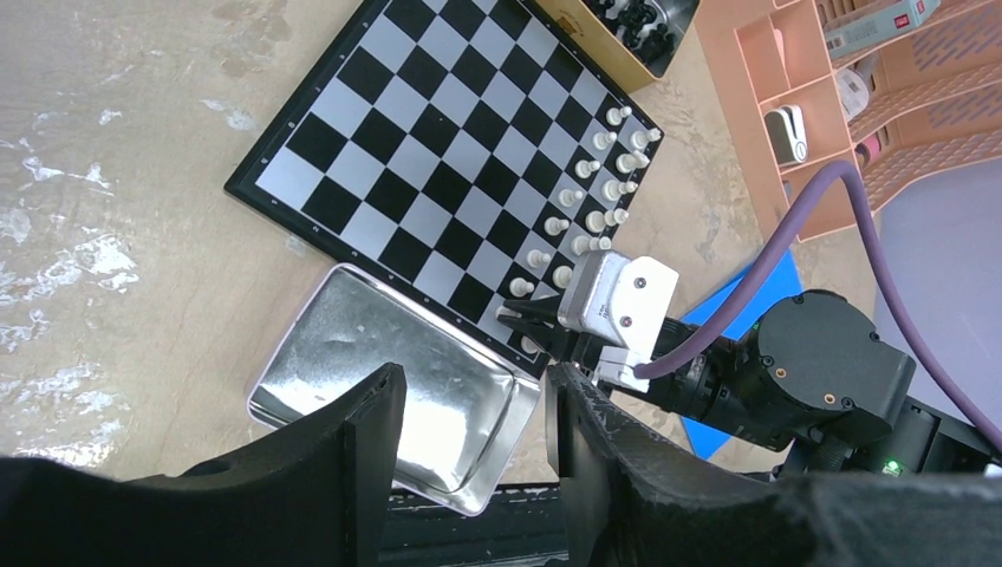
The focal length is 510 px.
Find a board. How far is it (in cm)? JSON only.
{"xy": [418, 150], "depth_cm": 38.8}
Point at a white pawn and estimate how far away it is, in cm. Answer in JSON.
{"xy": [586, 168], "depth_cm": 45.6}
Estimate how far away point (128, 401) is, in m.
0.32
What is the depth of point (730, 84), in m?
0.55
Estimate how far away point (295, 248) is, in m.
0.36
